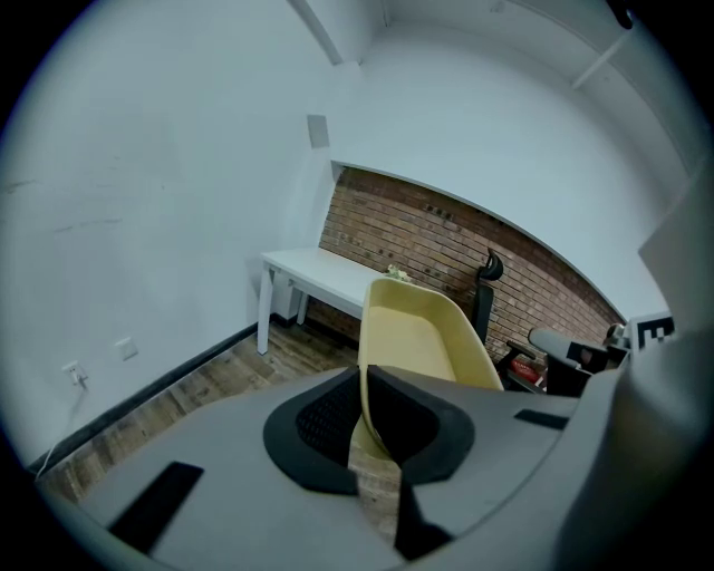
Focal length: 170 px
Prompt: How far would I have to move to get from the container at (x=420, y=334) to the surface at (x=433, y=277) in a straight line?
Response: 108.9 centimeters

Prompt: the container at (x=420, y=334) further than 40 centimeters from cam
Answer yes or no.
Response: no

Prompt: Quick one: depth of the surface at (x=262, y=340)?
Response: 104.6 centimeters

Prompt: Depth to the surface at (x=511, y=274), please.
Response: 97.0 centimeters

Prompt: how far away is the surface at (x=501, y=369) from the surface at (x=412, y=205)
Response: 143.0 centimeters

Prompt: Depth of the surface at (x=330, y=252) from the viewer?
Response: 132.2 centimeters

